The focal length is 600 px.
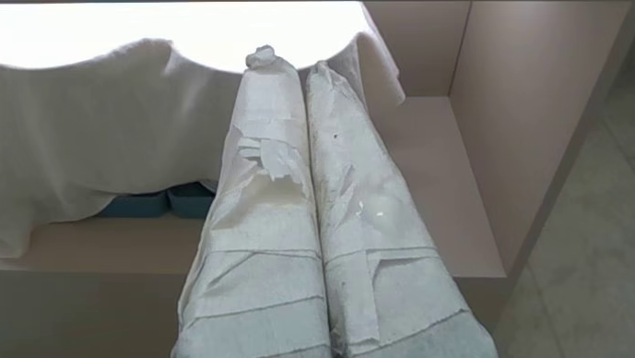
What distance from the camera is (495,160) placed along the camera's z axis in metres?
0.817

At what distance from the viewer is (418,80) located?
1.005m

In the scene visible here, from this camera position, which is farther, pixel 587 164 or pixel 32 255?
pixel 587 164

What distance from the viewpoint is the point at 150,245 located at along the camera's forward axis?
786 mm

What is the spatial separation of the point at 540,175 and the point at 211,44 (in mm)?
390

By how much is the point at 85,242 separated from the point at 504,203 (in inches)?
21.39

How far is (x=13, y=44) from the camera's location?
65.9 centimetres

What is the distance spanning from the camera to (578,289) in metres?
1.267

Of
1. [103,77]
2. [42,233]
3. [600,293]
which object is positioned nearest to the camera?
[103,77]

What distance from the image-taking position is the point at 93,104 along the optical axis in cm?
67.3

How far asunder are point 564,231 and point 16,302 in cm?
108.6

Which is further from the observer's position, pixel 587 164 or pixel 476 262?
pixel 587 164

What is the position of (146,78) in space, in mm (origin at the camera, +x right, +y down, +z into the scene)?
(-198, -115, 668)

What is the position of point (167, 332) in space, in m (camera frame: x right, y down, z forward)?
(-0.218, 0.220, 0.866)

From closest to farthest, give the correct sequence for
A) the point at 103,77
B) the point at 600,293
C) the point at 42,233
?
the point at 103,77 < the point at 42,233 < the point at 600,293

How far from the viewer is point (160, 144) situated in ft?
2.320

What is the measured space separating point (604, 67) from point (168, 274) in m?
0.540

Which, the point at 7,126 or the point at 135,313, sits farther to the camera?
the point at 135,313

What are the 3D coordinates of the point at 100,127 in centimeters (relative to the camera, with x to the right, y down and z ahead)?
(-26.0, -6.1, 69.1)

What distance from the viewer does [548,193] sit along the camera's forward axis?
2.200ft

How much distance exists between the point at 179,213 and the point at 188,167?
0.333ft

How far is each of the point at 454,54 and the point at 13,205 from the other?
27.17 inches

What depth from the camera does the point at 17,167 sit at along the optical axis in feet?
2.347
